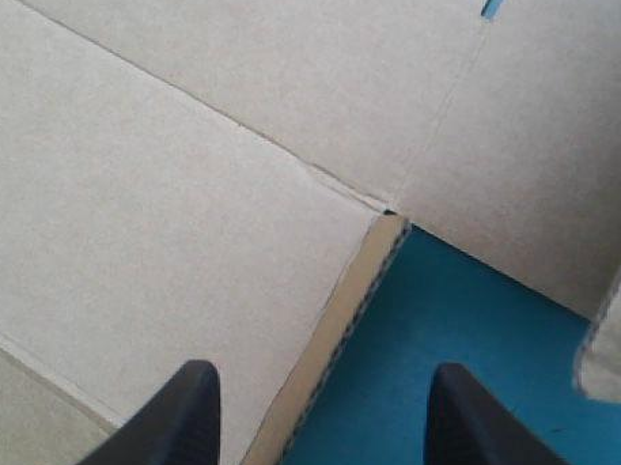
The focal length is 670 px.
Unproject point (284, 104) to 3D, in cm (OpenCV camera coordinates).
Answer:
(-0.8, -4.0, 20.6)

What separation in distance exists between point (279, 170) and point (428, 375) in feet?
0.25

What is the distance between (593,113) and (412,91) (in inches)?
1.93

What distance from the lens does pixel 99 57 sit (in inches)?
8.79

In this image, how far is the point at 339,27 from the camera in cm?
20.0

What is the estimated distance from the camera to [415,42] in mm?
194

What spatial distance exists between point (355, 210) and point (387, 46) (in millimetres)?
49

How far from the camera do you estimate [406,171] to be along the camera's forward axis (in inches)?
7.76

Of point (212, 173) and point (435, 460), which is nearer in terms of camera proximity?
point (435, 460)

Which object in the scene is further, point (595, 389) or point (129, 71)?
point (129, 71)

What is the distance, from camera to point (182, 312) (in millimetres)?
221

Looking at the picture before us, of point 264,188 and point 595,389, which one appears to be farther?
point 264,188

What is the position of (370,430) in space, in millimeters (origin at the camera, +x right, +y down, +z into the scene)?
(18, 61, 207)

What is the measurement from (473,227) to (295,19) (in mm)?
82

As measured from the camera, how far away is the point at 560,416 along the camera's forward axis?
0.19 m

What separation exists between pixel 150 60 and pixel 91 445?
13.2cm

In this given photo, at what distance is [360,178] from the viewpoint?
20.1 centimetres

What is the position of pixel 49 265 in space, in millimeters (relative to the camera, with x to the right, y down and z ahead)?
(-90, 12, 234)

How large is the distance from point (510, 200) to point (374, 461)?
0.09 m

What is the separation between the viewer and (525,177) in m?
0.19

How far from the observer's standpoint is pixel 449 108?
0.19m
